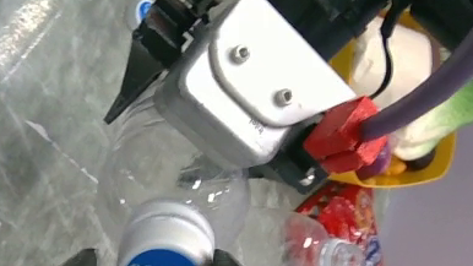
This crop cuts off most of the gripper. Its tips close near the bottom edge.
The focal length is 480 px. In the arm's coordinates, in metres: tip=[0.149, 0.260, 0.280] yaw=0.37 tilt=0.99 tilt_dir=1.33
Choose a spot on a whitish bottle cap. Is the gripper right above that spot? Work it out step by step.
Whitish bottle cap: pixel (167, 247)
Going straight down, the gripper lands at: (152, 261)
Offset right in the image ≈ 0.000 m
Offset up in the image ≈ 0.006 m
Image right, in the arm's axes = (cos(yaw), sin(yaw)) = (cos(0.37), sin(0.37)) = (0.932, 0.362)
Image up, in the arm's axes = (-sin(yaw), cos(yaw)) = (-0.362, 0.932)
Move = offset right × image right + offset up × image up = 0.000 × (0.932, 0.362) + 0.006 × (-0.362, 0.932) = (-0.002, 0.006) m
Goal = tip + move = (0.149, 0.260) + (-0.002, 0.006) = (0.147, 0.266) m
Length of the move = √((-0.002)² + 0.006²) = 0.006 m
Lined up (within 0.02 m)? 0.006 < 0.02, so yes
